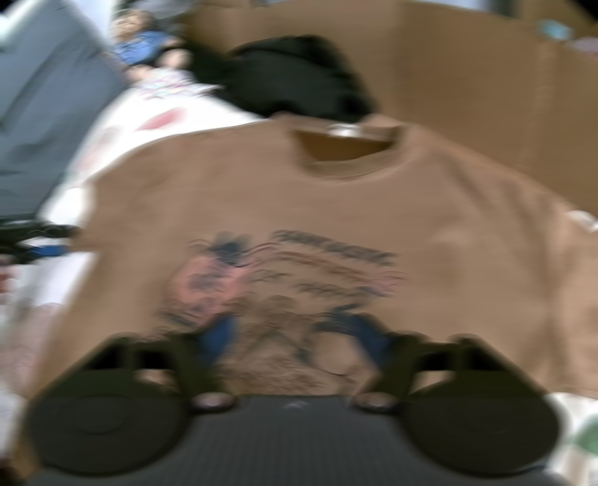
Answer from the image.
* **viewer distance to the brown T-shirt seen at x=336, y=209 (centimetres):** 29.0
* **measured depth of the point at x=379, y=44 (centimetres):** 33.7
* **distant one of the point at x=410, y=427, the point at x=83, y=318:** point at x=83, y=318
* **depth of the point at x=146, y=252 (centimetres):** 30.6
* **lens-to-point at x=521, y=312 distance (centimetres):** 18.5
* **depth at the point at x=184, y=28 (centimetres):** 54.9
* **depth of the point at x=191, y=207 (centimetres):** 33.3
